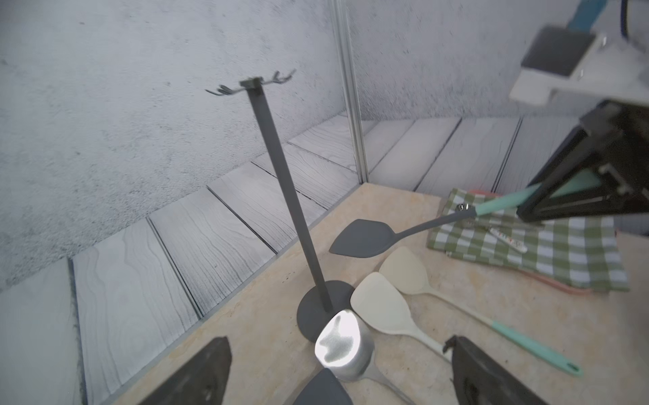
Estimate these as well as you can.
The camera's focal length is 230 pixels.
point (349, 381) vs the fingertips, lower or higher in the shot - Lower
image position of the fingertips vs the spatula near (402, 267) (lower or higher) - Lower
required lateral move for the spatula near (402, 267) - Right
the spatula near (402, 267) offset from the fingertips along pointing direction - 328 mm
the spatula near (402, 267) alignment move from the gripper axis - Right by 152 mm, down by 230 mm
